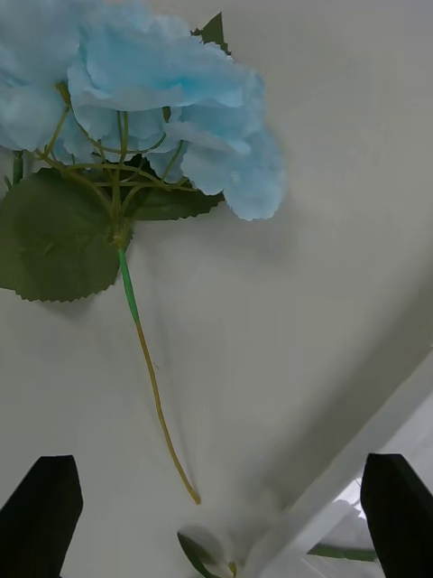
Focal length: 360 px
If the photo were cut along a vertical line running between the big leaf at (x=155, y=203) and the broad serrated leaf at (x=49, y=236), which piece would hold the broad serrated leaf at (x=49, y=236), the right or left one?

left

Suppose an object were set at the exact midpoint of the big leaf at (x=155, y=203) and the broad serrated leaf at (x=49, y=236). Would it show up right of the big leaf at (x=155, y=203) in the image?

no

